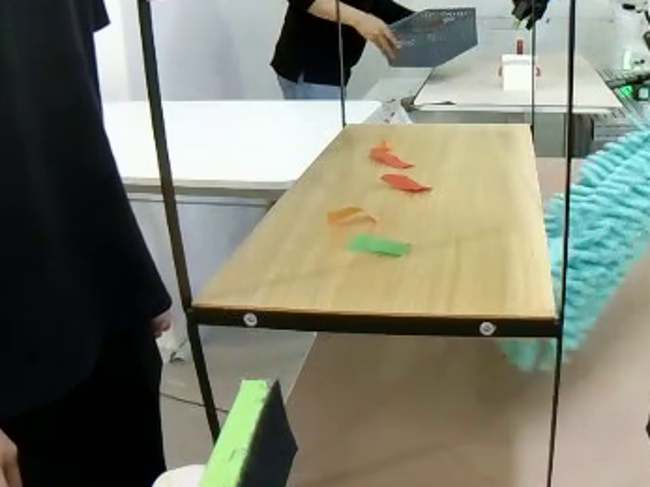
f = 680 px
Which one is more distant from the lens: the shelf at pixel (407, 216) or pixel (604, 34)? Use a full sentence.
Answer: Between the shelf at pixel (407, 216) and pixel (604, 34), the greater distance from the camera belongs to pixel (604, 34).
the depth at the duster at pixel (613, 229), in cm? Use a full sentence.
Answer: Measured from the camera, the duster at pixel (613, 229) is 51.6 centimeters away.
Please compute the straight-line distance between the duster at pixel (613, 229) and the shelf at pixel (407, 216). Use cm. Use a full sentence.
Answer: The 3D distance between the duster at pixel (613, 229) and the shelf at pixel (407, 216) comes to 18.5 centimeters.
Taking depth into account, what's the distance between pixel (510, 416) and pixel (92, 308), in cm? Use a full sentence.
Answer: Taking depth into account, pixel (510, 416) and pixel (92, 308) are 39.7 centimeters apart.
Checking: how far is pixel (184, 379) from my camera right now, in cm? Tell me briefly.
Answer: The depth of pixel (184, 379) is 212.2 centimeters.
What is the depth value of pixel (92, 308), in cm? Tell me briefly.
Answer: Pixel (92, 308) appears at a camera distance of 63.5 centimeters.
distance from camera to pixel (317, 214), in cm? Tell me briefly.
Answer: The depth of pixel (317, 214) is 48.0 centimeters.
